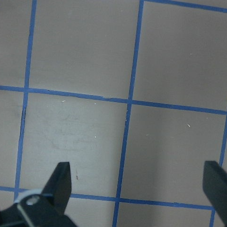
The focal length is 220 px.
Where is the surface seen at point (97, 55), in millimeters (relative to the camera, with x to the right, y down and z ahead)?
(-36, -134, 509)

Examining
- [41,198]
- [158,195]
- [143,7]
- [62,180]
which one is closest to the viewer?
[41,198]

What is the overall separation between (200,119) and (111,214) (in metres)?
0.32

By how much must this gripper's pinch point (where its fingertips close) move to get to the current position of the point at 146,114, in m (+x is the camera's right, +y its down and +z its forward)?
(0.061, -0.036, 0.361)

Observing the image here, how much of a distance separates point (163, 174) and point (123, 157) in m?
0.11

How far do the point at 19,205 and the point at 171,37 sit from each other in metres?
0.50

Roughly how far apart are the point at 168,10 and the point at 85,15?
189mm

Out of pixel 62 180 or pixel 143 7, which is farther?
pixel 143 7

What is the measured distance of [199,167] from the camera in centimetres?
53.0

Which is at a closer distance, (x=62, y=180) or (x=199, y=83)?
(x=62, y=180)

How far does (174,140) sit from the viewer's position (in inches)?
20.66

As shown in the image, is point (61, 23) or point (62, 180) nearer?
point (62, 180)

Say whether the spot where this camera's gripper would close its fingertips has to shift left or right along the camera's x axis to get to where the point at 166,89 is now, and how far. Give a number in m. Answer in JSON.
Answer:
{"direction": "right", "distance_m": 0.107}

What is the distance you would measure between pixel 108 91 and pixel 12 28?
25.8cm

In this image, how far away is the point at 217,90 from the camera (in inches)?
20.33

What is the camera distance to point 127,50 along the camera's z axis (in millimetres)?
509

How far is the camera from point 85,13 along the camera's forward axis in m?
0.50

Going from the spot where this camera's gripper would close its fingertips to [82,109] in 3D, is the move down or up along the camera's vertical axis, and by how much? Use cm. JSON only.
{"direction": "up", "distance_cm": 4.7}

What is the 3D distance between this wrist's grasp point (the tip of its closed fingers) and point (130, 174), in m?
0.39

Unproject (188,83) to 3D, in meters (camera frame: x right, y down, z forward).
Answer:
(0.178, -0.072, 0.515)

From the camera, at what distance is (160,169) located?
530 mm

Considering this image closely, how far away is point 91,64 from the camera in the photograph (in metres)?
0.51

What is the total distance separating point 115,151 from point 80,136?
0.09 meters

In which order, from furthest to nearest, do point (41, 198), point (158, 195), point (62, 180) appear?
point (158, 195)
point (62, 180)
point (41, 198)

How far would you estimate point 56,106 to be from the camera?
517mm

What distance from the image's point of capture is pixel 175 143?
52.5 centimetres

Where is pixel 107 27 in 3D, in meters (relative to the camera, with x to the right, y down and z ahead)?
(-0.012, -0.196, 0.504)
